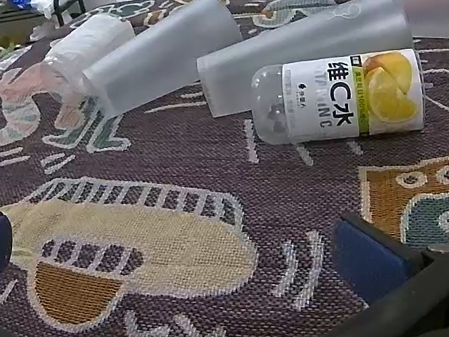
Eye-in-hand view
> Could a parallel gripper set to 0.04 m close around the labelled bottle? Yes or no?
no
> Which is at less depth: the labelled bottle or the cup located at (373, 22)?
labelled bottle
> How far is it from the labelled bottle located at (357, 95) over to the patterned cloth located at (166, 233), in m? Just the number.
0.163
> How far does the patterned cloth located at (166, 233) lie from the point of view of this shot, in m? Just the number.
0.333
